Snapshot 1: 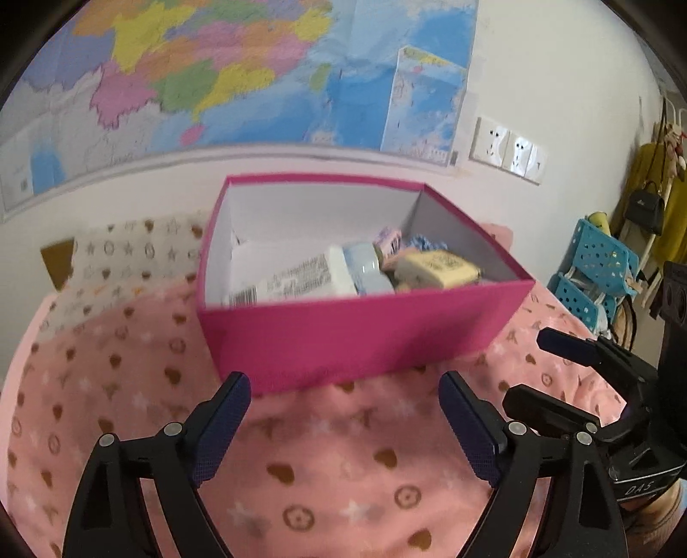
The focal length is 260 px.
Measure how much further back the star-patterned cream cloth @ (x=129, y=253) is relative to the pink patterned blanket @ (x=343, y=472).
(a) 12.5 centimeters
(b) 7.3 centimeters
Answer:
a
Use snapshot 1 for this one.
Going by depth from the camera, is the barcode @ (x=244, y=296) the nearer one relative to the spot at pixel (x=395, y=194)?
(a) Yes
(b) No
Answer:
a
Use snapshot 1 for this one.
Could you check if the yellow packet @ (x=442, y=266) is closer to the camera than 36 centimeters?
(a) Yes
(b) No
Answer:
a
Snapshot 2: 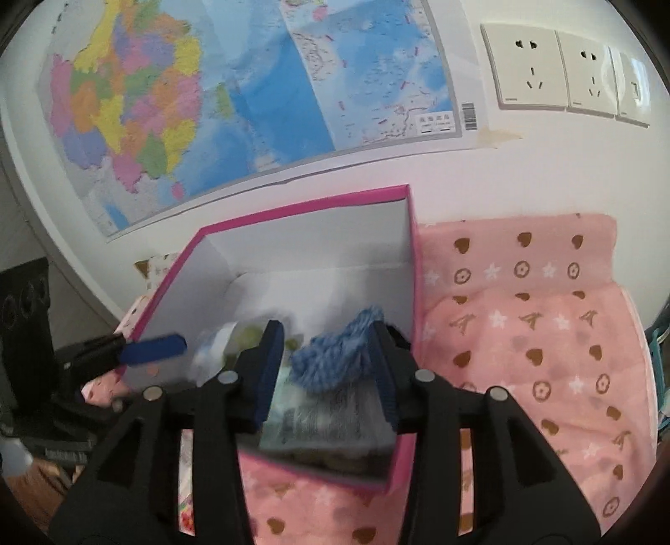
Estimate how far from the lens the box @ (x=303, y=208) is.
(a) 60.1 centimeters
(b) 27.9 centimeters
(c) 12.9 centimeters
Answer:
b
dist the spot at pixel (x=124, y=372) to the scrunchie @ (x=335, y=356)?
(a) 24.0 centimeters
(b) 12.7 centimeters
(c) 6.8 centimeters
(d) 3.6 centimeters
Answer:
a
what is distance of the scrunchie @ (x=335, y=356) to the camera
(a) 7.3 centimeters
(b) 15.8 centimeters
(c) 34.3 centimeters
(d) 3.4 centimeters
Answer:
b
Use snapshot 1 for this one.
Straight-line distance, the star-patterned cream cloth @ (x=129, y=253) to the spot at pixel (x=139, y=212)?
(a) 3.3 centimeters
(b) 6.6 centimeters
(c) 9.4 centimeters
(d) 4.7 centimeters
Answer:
b
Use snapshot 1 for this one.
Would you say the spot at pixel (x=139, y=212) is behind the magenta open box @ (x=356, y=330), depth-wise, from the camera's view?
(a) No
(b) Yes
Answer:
b
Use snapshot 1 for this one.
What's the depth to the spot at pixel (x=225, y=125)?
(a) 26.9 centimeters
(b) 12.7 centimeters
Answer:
a
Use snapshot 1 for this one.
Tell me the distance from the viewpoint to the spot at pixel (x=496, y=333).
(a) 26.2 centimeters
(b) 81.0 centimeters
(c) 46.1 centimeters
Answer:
a
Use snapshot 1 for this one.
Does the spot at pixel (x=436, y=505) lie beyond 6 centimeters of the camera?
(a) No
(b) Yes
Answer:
b
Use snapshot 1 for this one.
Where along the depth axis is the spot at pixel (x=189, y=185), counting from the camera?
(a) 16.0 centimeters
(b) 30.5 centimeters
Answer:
b
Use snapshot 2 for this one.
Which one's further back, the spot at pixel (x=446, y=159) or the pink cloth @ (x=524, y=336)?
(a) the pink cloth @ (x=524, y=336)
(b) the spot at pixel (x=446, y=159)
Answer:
b
